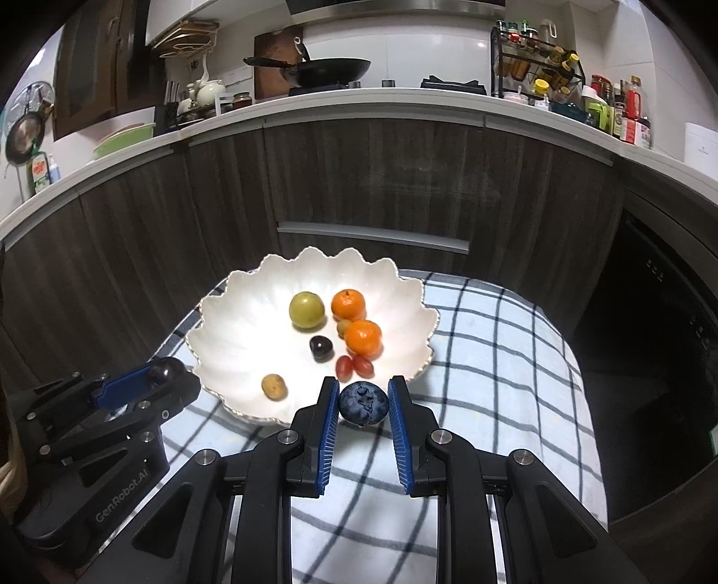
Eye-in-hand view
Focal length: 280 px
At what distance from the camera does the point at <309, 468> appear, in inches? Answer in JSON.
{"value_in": 2.5}
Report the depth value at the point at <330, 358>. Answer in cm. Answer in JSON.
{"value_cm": 32.5}
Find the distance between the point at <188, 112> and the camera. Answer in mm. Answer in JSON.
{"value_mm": 958}
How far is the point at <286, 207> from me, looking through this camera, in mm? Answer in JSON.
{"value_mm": 784}
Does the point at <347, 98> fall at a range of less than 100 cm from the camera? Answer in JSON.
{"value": true}
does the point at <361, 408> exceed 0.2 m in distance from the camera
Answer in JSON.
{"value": false}
